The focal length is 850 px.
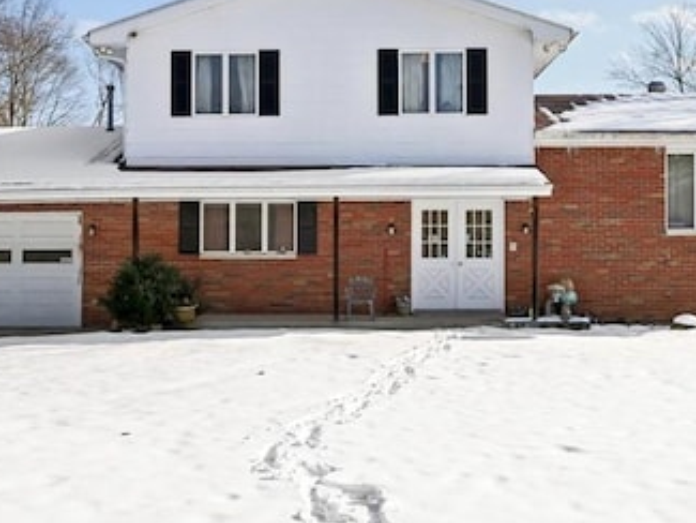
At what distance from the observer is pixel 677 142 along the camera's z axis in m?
15.4

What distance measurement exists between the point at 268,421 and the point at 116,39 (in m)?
10.1

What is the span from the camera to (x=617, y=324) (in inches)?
613

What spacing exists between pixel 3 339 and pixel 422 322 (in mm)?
7051

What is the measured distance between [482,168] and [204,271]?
536cm

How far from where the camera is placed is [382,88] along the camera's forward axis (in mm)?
15688

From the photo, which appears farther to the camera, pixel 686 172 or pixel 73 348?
pixel 686 172

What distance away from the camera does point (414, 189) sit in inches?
567

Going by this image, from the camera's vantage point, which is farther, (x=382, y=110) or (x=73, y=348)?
(x=382, y=110)

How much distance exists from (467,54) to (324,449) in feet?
33.8

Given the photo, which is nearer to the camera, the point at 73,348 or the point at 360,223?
the point at 73,348

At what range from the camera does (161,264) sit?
15019mm

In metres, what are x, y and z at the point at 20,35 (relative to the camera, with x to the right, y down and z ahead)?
(-11.91, -8.21, 30.50)

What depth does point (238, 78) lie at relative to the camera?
52.0 feet

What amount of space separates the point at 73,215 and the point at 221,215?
271cm

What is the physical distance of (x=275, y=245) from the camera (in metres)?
15.6

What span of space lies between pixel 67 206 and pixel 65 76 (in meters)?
19.5

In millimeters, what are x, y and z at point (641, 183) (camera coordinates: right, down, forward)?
(5359, -1433, 15565)

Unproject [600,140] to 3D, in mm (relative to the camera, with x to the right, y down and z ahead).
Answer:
(4582, -2196, 15387)

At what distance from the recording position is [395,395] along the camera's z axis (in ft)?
31.2

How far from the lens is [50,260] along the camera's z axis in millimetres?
15703
